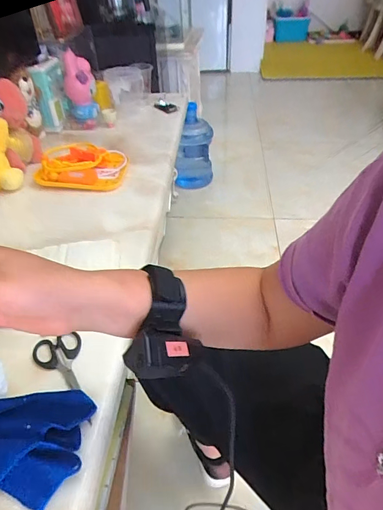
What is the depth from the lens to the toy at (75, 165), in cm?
90.6
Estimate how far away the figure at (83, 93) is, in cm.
106.8
